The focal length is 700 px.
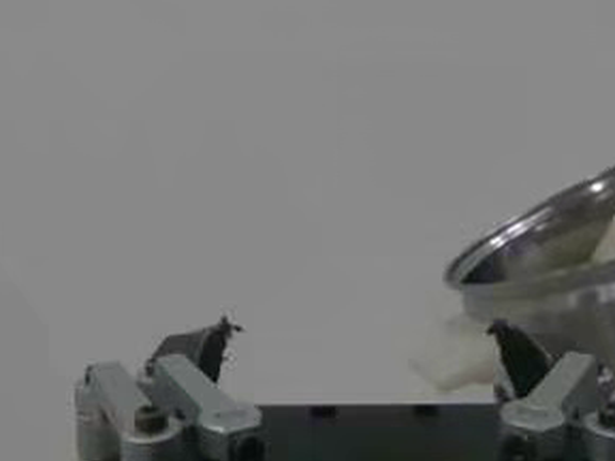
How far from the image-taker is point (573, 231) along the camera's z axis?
0.454m

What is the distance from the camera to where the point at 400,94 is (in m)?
0.677

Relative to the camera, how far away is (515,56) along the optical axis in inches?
27.22

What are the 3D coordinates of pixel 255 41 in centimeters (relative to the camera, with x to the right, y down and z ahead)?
(-4.9, -17.8, 65.2)

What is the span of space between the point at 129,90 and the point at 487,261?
37.4 centimetres

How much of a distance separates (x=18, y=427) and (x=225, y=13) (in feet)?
1.359

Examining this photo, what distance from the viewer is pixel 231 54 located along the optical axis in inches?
25.56

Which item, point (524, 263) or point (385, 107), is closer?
point (524, 263)

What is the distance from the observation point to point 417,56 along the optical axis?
0.679m

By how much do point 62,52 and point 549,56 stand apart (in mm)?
473

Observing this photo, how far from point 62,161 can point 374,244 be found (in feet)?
0.971

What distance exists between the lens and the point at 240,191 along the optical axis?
653 mm

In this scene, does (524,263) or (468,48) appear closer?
(524,263)

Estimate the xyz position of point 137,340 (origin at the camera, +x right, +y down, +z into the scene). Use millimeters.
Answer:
(-153, 98, 647)

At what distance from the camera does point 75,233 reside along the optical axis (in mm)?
636

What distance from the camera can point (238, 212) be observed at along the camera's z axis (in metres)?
0.653

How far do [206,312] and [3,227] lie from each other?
0.638ft

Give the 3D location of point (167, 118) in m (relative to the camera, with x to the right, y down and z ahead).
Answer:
(-0.128, -0.103, 0.643)

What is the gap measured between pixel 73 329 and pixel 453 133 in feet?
1.311

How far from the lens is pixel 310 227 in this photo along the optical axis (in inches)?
26.07

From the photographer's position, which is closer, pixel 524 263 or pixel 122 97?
pixel 524 263
